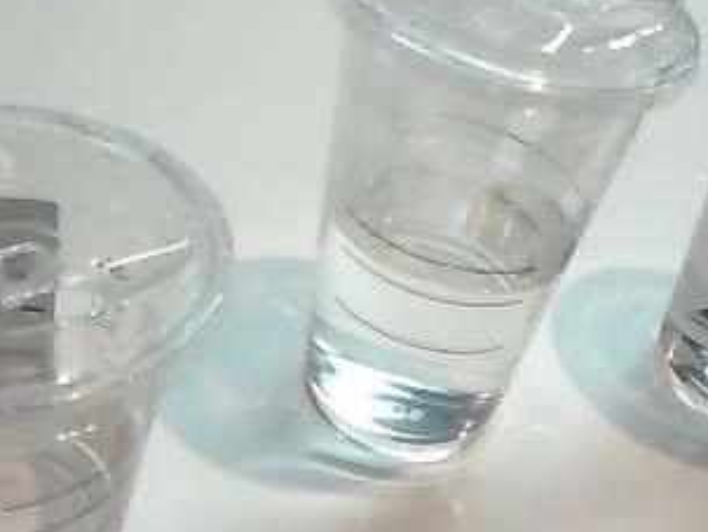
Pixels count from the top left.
1. Can you tell if the point at (15,418) is more than 10 cm away from the camera?
yes
2. Taking the point at (566,116) as the reference, how far behind it is the point at (685,444) in depth?
About 11.9 cm further away.
3. Depth estimate for the point at (549,162), please.
I'd say 25.6 cm.
4. Which is farther from the spot the photo was taken from, the point at (338,322) or the point at (83,303)?
That would be the point at (338,322).
5. For the log: distance between the point at (549,162) and the point at (338,322)?
About 8.6 cm apart.
6. Is the point at (498,526) less than 57 cm from the camera?
yes
